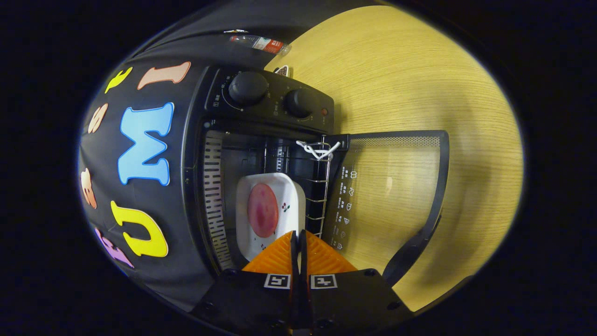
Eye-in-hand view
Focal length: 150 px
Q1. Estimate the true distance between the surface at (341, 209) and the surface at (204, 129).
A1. 18.7cm

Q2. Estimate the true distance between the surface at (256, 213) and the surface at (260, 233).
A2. 3.5cm

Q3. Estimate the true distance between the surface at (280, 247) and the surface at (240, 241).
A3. 15.2cm

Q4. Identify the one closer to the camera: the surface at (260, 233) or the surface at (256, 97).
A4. The surface at (256, 97)

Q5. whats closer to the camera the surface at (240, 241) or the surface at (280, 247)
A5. The surface at (280, 247)

